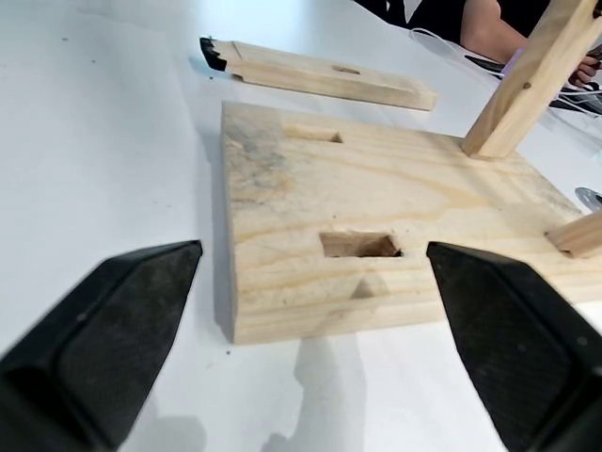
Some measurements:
distance from camera to pixel [248, 418] ... 0.09 metres
distance from camera to pixel [584, 127] ... 0.55 metres
pixel [504, 241] depth ... 0.16 metres
d_depth(pixel [559, 139], pixel [423, 400]) ... 0.32 metres
farther one between pixel [585, 255] and pixel [134, 350] ... pixel [585, 255]
est. distance pixel [134, 350] to pixel [584, 127] ... 0.80 metres
